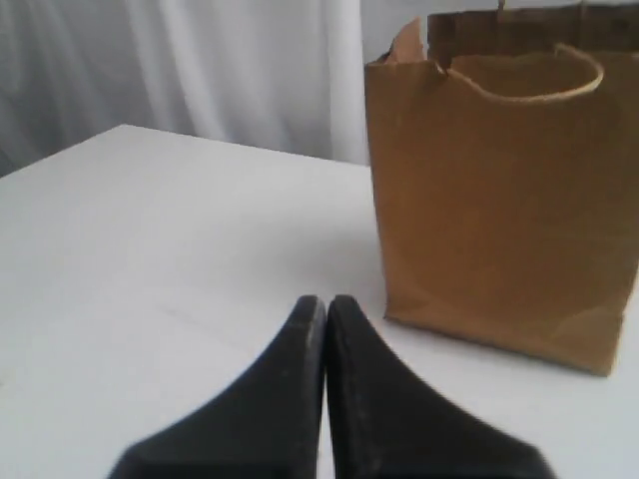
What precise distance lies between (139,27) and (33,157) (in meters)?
0.75

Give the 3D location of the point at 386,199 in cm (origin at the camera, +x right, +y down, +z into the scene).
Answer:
(5.9, -1.8, 42.4)

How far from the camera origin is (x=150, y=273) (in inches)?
25.62

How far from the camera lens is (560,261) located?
0.38 meters

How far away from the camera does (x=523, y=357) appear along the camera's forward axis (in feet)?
1.52

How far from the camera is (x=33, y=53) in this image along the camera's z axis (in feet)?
4.12

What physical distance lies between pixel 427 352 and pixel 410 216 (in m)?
0.15

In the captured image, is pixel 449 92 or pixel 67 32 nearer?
pixel 449 92

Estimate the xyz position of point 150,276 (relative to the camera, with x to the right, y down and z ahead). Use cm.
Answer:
(-21.9, 7.5, 64.4)

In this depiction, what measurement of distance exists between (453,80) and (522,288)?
18.5 centimetres

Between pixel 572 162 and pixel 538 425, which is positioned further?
pixel 538 425

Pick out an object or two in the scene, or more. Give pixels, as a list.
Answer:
- loop handle (529, 98)

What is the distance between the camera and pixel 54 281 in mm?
662

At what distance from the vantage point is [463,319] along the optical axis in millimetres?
463

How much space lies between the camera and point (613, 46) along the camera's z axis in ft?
1.37

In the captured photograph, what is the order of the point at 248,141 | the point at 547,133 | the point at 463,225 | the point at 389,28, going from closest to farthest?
the point at 547,133
the point at 463,225
the point at 389,28
the point at 248,141

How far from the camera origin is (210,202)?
0.80m

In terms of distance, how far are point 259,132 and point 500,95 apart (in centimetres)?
70.6
